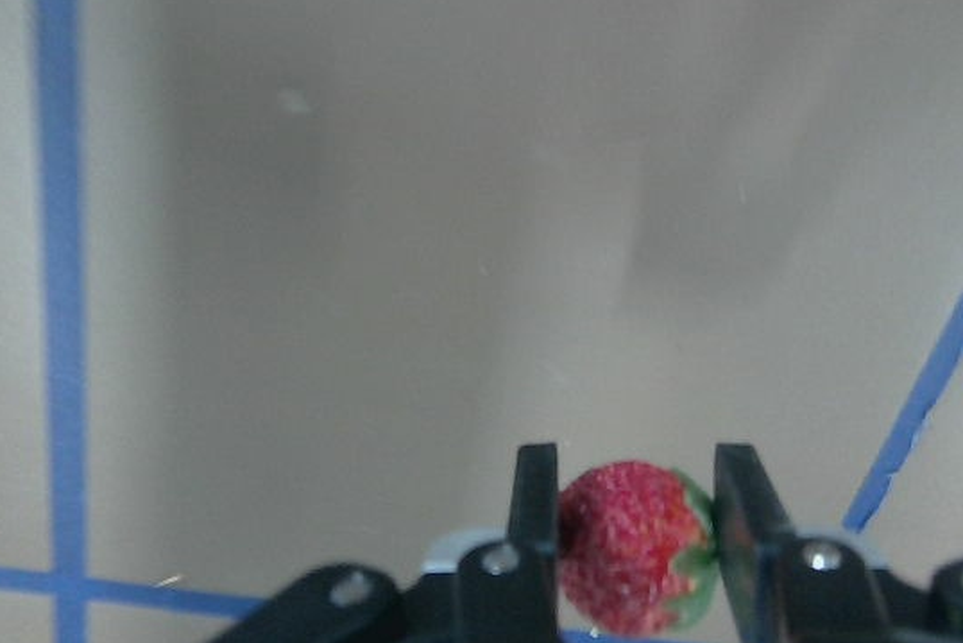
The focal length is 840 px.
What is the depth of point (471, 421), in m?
0.241
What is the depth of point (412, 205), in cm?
20.8
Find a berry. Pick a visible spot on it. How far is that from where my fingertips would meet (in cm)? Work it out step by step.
Where the fingertips would meet: pixel (638, 490), depth ≈ 15.9 cm
Berry: pixel (629, 545), depth ≈ 15.4 cm
Forward = object depth - fingertip depth = 15.4 - 15.9 = -0.5 cm
Right of the fingertips ≈ -0.2 cm
Down from the fingertips ≈ 0.9 cm
Total distance = √(forward² + right² + down²) = √((-0.5)² + (-0.2)² + 0.9²) = 1.0 cm
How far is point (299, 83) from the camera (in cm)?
19.2
